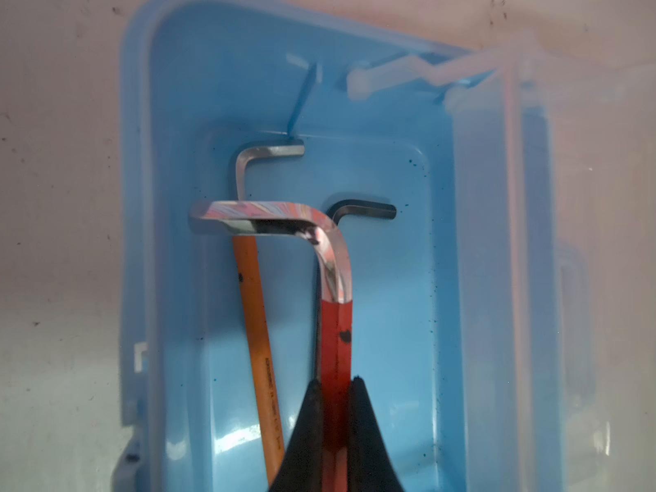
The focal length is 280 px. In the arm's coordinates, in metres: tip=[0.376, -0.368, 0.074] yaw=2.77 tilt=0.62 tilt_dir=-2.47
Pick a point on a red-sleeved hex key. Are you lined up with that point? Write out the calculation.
Red-sleeved hex key: at (338, 324)
Spot straight below the gripper: (326, 400)
Offset right in the image ≈ 0.000 m
Offset up in the image ≈ 0.027 m
Image right, in the arm's axes = (cos(yaw), sin(yaw)) = (cos(2.77), sin(2.77)) = (-0.932, 0.363)
Image up, in the arm's axes = (-sin(yaw), cos(yaw)) = (-0.363, -0.932)
Move = offset right × image right + offset up × image up = 0.000 × (-0.932, 0.363) + 0.027 × (-0.363, -0.932) = (-0.010, -0.025) m
Target = tip + move = (0.376, -0.368) + (-0.010, -0.025) = (0.366, -0.393) m
Length of the move = √((-0.010)² + (-0.025)²) = 0.027 m
Lined up (within 0.02 m)? 0.027 ≥ 0.02, so no
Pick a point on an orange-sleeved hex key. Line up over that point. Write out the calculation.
Orange-sleeved hex key: at (257, 324)
Spot straight below the gripper: (326, 400)
Offset right in the image ≈ -0.018 m
Offset up in the image ≈ 0.016 m
Image right, in the arm's axes = (cos(yaw), sin(yaw)) = (cos(2.77), sin(2.77)) = (-0.932, 0.363)
Image up, in the arm's axes = (-sin(yaw), cos(yaw)) = (-0.363, -0.932)
Move = offset right × image right + offset up × image up = -0.018 × (-0.932, 0.363) + 0.016 × (-0.363, -0.932) = (0.011, -0.021) m
Target = tip + move = (0.376, -0.368) + (0.011, -0.021) = (0.387, -0.389) m
Length of the move = √(0.011² + (-0.021)²) = 0.024 m
Lined up before moving (within 0.02 m)? 0.024 ≥ 0.02, so no
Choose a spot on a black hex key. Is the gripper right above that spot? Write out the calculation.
Black hex key: at (362, 210)
Spot straight below the gripper: (326, 400)
Offset right in the image ≈ 0.042 m
Offset up in the image ≈ 0.073 m
Image right, in the arm's axes = (cos(yaw), sin(yaw)) = (cos(2.77), sin(2.77)) = (-0.932, 0.363)
Image up, in the arm's axes = (-sin(yaw), cos(yaw)) = (-0.363, -0.932)
Move = offset right × image right + offset up × image up = 0.042 × (-0.932, 0.363) + 0.073 × (-0.363, -0.932) = (-0.066, -0.053) m
Target = tip + move = (0.376, -0.368) + (-0.066, -0.053) = (0.310, -0.421) m
Length of the move = √((-0.066)² + (-0.053)²) = 0.085 m
Lined up (within 0.02 m)? 0.085 ≥ 0.02, so no
